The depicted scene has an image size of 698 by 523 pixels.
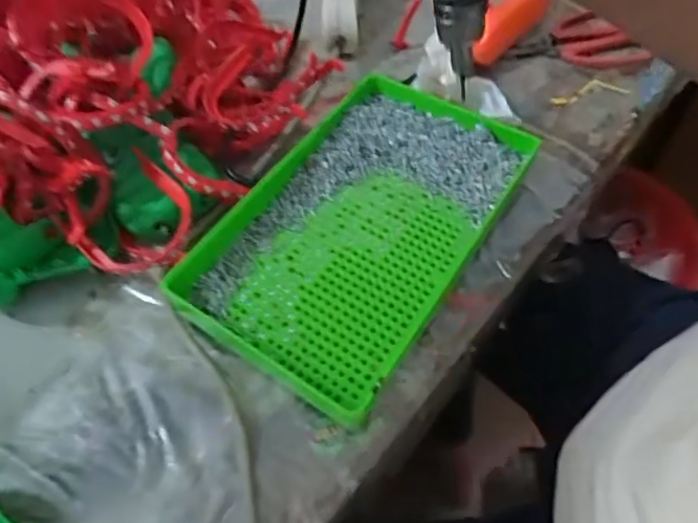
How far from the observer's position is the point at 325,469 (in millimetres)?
354

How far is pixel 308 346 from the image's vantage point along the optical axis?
0.38m

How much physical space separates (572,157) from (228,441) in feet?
1.10

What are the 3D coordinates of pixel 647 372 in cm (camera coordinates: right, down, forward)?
(19.8, 7.4, 40.5)

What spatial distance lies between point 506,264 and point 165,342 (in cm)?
24.0

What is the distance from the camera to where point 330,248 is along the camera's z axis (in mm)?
424

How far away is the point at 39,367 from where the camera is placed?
1.291ft

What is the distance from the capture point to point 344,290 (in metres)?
0.40

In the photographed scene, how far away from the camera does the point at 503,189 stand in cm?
42.7

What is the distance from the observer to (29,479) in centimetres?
35.2

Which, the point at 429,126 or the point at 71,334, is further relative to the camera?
the point at 429,126

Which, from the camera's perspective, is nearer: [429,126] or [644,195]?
[429,126]

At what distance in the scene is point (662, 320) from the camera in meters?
0.52

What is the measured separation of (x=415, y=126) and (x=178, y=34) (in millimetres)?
255

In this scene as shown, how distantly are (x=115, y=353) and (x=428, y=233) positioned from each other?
22.5 centimetres

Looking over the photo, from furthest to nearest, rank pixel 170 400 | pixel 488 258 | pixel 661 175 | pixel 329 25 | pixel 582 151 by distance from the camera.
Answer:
pixel 661 175
pixel 329 25
pixel 582 151
pixel 488 258
pixel 170 400

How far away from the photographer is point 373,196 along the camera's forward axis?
0.45 m

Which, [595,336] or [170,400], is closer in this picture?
[170,400]

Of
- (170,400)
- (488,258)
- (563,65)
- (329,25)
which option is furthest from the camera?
(329,25)

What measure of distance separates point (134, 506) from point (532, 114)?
414 mm

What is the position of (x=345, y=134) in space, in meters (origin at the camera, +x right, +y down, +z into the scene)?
(-0.003, -0.100, 0.474)

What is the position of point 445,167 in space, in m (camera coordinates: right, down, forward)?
(0.072, -0.070, 0.448)

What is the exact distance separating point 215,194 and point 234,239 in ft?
0.12
